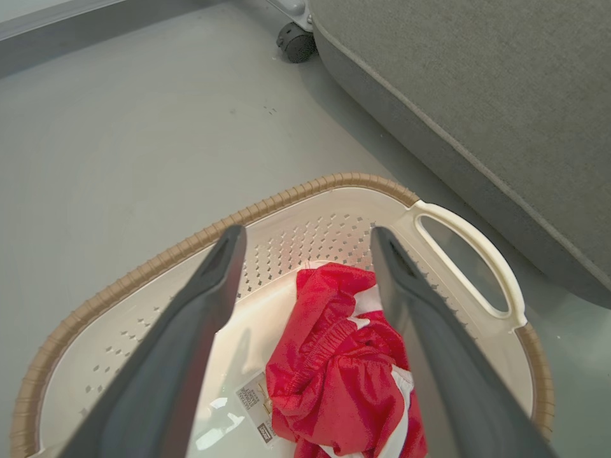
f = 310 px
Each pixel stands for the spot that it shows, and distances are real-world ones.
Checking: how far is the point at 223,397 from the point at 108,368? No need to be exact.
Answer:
12cm
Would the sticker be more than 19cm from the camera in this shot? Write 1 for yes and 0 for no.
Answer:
1
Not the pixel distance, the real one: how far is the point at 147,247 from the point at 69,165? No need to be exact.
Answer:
16cm
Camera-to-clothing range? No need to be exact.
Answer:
26cm
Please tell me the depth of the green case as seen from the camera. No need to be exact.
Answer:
I don't see a green case.
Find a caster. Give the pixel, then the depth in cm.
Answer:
296,45, 50cm
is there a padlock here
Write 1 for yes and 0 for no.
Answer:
0
